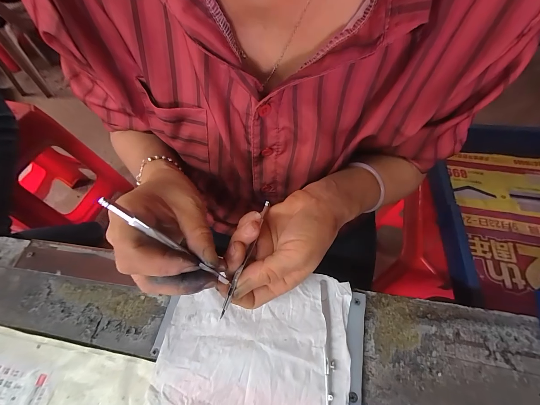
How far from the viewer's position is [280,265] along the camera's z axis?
19.4 centimetres

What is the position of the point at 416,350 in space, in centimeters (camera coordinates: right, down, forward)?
(13.8, 13.9, 22.3)

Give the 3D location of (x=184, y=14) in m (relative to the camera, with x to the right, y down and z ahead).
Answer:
(-0.060, -0.131, 0.175)

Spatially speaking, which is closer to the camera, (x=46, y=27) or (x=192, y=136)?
(x=46, y=27)

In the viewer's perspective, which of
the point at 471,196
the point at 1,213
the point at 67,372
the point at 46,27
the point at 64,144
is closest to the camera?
the point at 46,27

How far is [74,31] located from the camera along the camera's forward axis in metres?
0.196

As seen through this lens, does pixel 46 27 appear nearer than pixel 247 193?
Yes

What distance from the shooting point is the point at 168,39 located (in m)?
0.212

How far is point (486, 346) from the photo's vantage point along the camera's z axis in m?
0.219

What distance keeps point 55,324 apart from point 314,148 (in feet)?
1.090

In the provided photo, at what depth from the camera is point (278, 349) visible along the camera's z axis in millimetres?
223

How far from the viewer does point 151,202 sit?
182mm

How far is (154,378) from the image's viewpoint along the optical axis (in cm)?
22.5

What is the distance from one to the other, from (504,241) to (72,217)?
1.256 metres

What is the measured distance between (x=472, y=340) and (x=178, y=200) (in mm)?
296

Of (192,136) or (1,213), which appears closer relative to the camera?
(192,136)

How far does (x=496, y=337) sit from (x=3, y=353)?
0.488m

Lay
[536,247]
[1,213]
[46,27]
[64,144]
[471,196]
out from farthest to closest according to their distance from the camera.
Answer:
1. [64,144]
2. [1,213]
3. [471,196]
4. [536,247]
5. [46,27]

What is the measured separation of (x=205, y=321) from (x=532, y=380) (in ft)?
0.981

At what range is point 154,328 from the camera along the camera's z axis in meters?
0.254

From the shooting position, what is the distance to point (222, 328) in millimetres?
237

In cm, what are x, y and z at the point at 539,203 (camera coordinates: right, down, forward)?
(54.0, 0.2, 47.6)

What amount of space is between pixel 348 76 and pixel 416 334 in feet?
0.816
